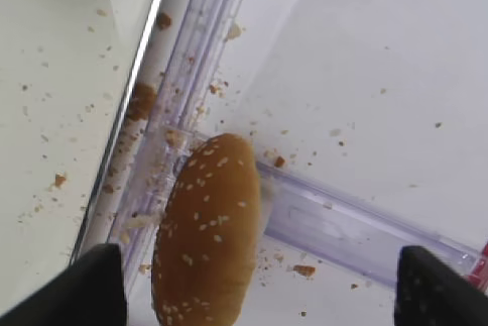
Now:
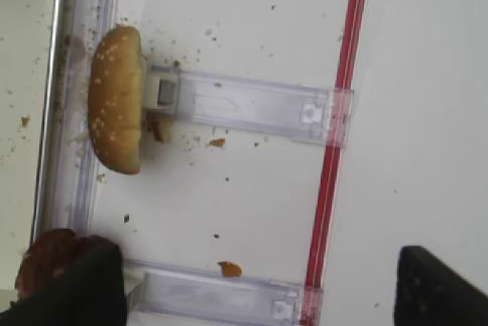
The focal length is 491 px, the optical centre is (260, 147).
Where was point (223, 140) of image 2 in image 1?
[312, 270]
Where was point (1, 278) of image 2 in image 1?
out of view
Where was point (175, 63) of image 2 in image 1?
[279, 160]
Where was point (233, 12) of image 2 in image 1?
[379, 117]
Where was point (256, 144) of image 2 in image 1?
[354, 286]
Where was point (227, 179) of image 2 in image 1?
[303, 313]
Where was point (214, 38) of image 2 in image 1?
[340, 143]
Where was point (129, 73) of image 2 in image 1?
[239, 265]
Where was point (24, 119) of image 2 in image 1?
[59, 177]
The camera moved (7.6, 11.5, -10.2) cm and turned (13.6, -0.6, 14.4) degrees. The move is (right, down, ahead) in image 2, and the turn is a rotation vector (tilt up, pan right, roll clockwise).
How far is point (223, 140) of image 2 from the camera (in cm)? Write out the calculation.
Match in image 1: (312, 270)
Lens distortion: small
Corrected for the turn = (312, 270) rotated by (-13.6, 0.6, -14.4) degrees = (369, 383)
Shift in y = 383 - 140 = 243 px
Pixels from centre = 383 - 147 = 236 px
Depth = (focal length * move down - pixels from centre * move ahead) / shift = (491 * 11.5 - 236 * (-10.2)) / 243 = (5646.5 - (-2407.2)) / 243 = 8053.7 / 243 = 33.1 cm
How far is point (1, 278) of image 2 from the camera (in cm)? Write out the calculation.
Match in image 1: out of view, so can't triangulate
Depth: about 34.6 cm
